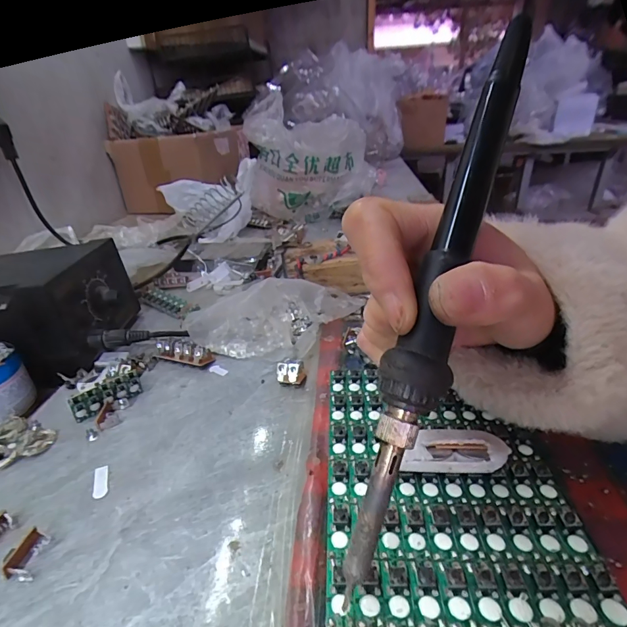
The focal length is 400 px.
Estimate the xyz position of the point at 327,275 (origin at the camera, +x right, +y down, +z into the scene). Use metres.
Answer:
(0.014, -0.040, 0.416)

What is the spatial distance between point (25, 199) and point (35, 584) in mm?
509

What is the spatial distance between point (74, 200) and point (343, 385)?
673 millimetres

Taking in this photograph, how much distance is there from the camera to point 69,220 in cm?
68.6

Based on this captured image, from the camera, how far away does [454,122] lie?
161.5 centimetres

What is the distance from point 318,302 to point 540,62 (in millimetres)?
1775

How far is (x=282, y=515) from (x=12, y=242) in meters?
0.537

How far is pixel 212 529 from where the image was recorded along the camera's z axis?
8.14 inches

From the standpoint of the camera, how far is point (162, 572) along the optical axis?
189 mm

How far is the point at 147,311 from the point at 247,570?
30.2 cm

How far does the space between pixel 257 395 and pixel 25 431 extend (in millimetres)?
158

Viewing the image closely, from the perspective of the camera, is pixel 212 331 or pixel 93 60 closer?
pixel 212 331

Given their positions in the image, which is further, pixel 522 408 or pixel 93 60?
pixel 93 60

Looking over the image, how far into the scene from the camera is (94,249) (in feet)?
1.151

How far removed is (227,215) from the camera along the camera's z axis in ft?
1.943

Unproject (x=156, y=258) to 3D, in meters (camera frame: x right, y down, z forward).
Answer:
(-0.194, -0.068, 0.492)

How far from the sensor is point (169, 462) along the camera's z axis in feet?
0.810

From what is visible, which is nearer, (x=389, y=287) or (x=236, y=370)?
(x=389, y=287)

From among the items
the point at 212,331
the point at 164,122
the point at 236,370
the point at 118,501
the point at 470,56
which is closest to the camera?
the point at 118,501

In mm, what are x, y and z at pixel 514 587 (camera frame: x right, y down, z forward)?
(67, 91, 135)

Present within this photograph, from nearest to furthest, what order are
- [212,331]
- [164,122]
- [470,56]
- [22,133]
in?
[212,331], [22,133], [164,122], [470,56]

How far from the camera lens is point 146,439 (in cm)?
26.4

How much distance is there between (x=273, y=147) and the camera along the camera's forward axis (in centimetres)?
61.9
